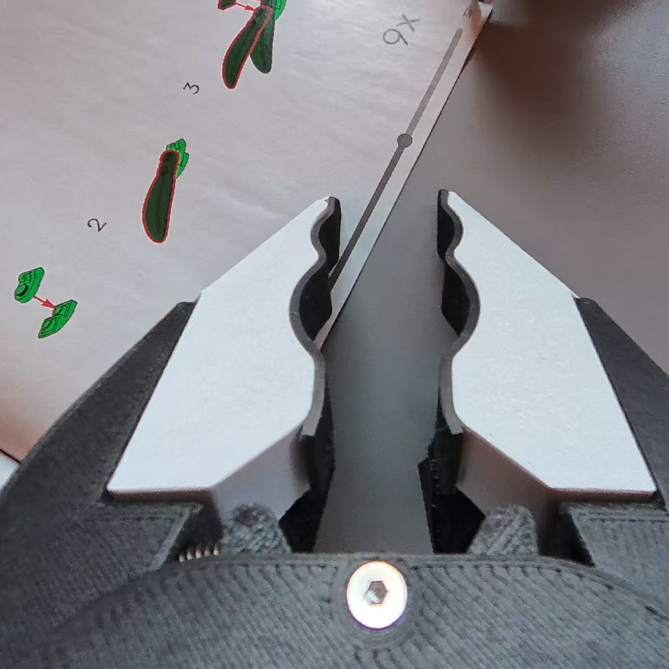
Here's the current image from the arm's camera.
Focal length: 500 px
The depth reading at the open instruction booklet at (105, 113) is 6.7 inches.
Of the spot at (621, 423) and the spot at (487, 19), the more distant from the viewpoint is the spot at (487, 19).
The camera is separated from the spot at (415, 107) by 6.0 inches.
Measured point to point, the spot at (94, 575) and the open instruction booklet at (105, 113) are 6.1 inches apart.
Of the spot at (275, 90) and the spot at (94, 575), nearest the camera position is the spot at (94, 575).
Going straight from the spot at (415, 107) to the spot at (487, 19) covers 1.7 inches.
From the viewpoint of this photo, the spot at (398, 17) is 6.1 inches away.
